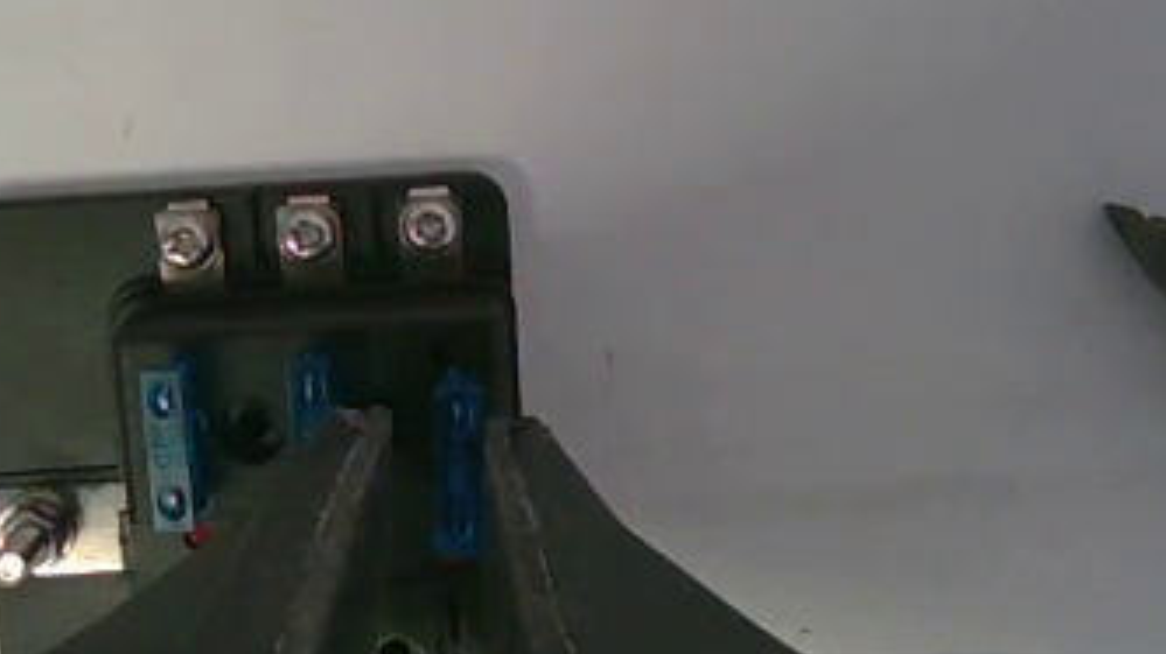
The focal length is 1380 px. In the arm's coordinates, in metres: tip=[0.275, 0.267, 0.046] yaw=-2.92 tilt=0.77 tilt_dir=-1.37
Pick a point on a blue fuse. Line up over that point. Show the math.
Blue fuse: pixel (460, 498)
Going straight down, the gripper lands at: (407, 428)
Offset right in the picture ≈ 0.006 m
Offset up in the picture ≈ -0.007 m
Picture right, in the arm's axes = (cos(yaw), sin(yaw)) = (cos(-2.92), sin(-2.92)) = (-0.976, -0.220)
Picture up, in the arm's axes = (-sin(yaw), cos(yaw)) = (0.220, -0.976)
Move = offset right · picture right + offset up · picture up = 0.006 · (-0.976, -0.220) + (-0.007) · (0.220, -0.976) = (-0.007, 0.006) m
Target = tip + move = (0.275, 0.267) + (-0.007, 0.006) = (0.268, 0.273) m
Length of the move = √((-0.007)² + 0.006²) = 0.009 m
Lined up already (within 0.02 m)? 0.009 < 0.02, so yes
